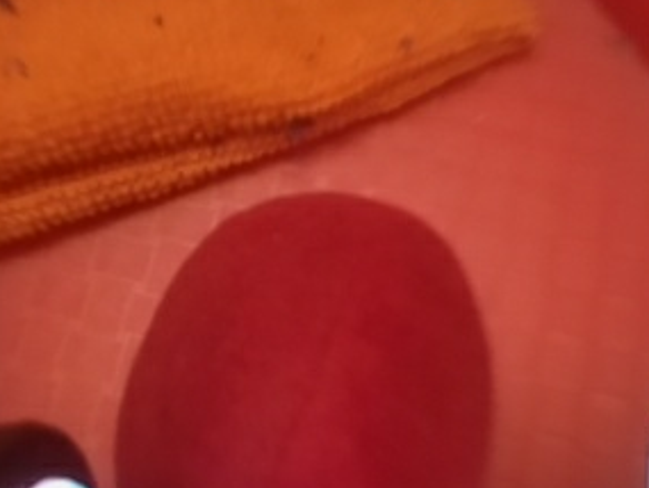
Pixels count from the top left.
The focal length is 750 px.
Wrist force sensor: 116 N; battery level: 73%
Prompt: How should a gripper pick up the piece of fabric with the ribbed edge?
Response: Pinch a fold of it gently and lift slowly, since it is soft and will drape.

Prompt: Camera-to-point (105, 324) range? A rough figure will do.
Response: approx. 5 inches

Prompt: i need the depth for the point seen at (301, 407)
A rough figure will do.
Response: approx. 3 inches

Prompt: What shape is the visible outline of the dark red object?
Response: Rounded, like an oval

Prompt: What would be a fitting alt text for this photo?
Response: A blurry close-up of a dark red rounded object and an orange cloth on a reddish surface.

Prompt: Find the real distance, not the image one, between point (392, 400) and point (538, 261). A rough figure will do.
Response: approx. 2 inches

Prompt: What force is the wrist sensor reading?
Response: 116 N

